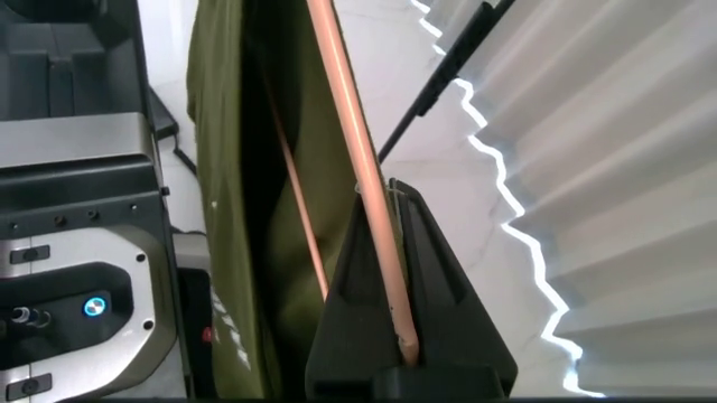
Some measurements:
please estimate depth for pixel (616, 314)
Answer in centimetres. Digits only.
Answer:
107.5
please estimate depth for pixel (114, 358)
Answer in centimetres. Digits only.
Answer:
28.9
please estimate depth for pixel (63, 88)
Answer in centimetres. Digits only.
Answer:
36.5
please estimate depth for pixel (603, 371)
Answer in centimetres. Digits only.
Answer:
113.0
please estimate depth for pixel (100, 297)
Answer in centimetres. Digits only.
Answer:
31.7
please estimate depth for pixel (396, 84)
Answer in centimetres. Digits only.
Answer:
156.9
